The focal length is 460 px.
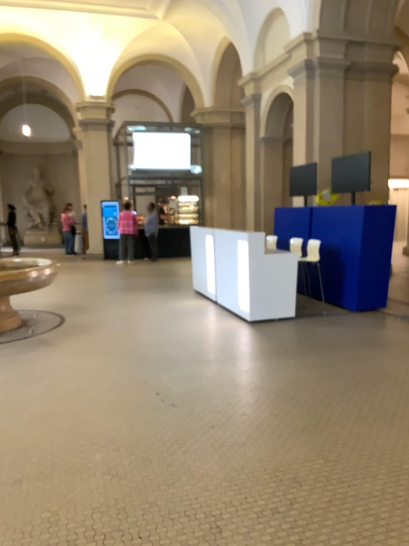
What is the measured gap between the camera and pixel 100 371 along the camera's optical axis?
13.7ft

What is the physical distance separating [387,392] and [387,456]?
97 cm

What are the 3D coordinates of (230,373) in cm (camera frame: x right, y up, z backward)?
(22, -90, -407)

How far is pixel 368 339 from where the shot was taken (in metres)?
4.88

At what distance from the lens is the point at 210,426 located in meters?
3.07

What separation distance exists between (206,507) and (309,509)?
49 cm

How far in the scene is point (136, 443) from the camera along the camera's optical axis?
2.88 m

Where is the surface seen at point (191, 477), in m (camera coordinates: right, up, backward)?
(-0.07, -1.12, -2.49)

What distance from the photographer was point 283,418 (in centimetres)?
317

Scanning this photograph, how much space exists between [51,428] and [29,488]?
2.24 ft

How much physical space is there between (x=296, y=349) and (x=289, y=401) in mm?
1257

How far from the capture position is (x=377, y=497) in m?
2.30

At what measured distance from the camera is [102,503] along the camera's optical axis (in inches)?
90.1

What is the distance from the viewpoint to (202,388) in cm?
374

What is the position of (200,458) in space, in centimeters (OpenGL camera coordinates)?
(-3, -109, -268)

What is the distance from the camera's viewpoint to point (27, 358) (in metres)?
4.59
